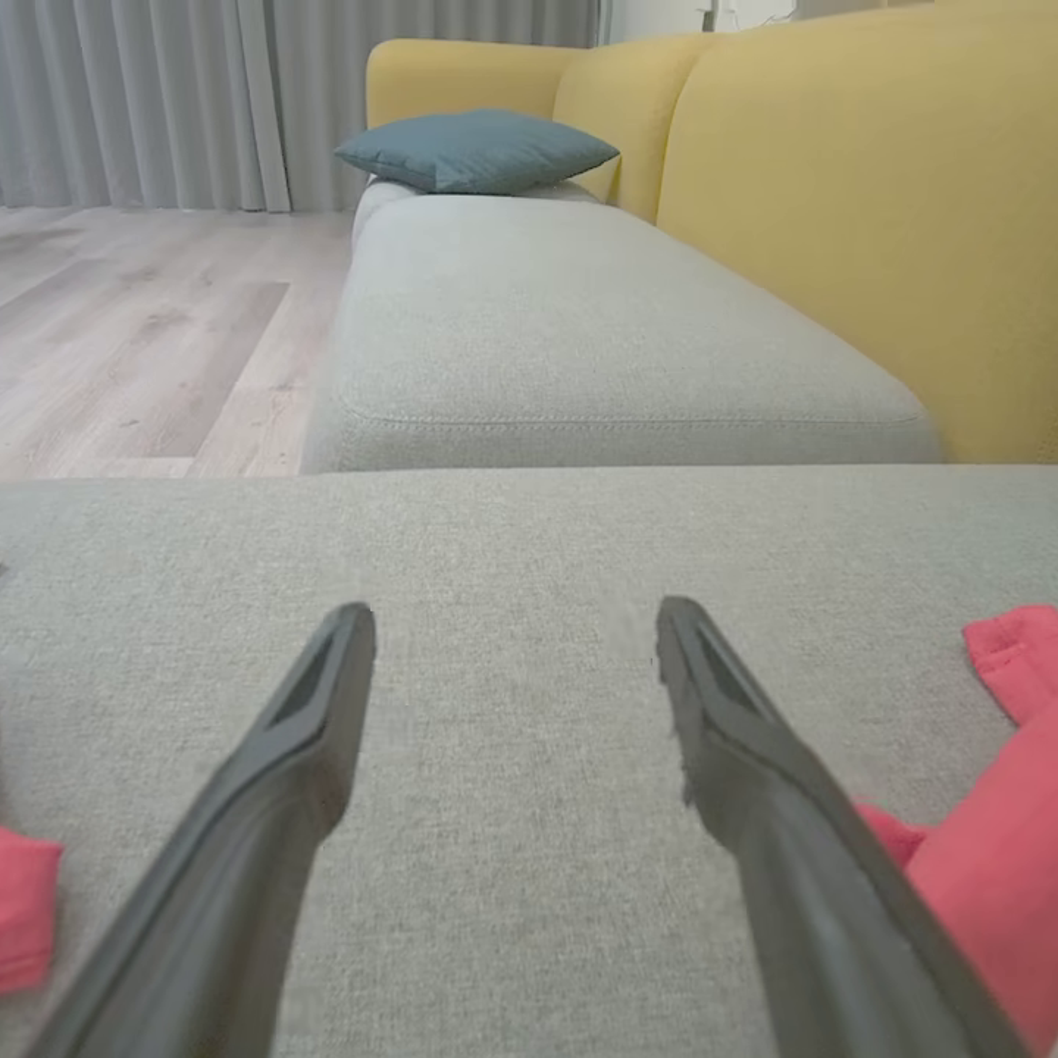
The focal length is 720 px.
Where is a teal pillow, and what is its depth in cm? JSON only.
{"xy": [482, 152], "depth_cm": 149.9}
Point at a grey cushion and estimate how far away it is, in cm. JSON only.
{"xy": [520, 908], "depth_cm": 18.3}
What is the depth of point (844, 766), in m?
0.22
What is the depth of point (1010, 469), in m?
0.44
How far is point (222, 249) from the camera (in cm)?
260.6
